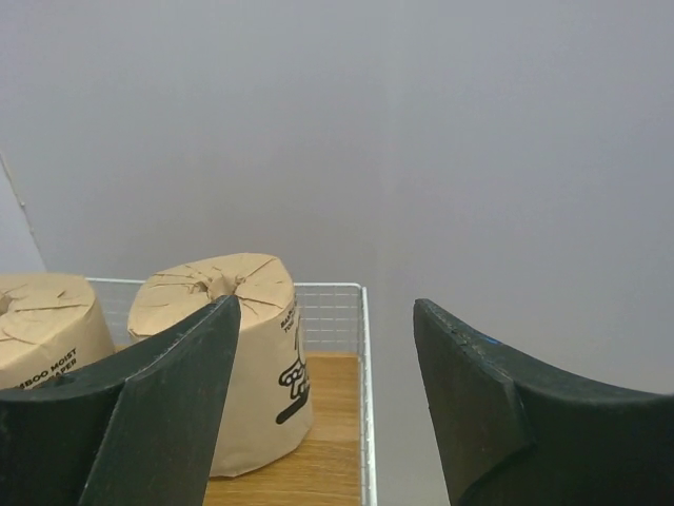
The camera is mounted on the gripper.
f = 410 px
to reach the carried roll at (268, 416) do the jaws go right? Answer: No
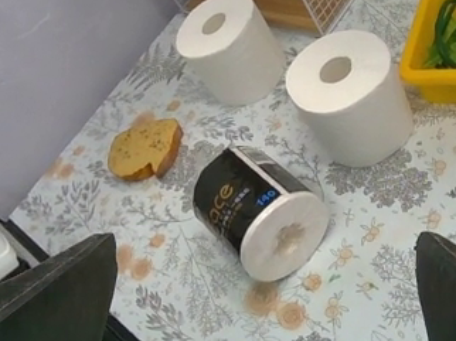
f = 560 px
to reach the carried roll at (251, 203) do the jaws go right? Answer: No
